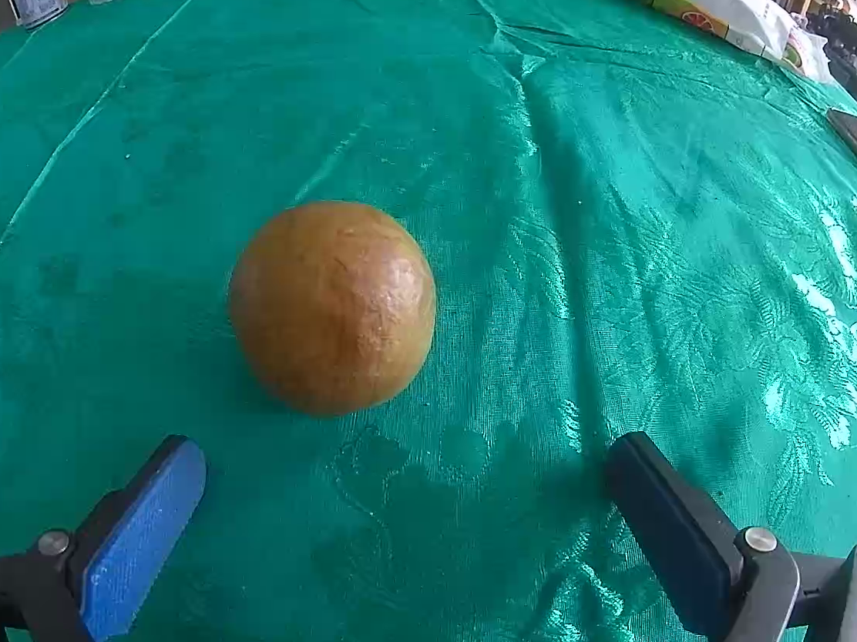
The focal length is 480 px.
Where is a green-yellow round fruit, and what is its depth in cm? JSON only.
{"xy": [329, 289], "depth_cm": 9.0}
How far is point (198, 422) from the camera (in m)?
0.12
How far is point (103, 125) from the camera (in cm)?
20.4
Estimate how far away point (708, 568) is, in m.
0.06
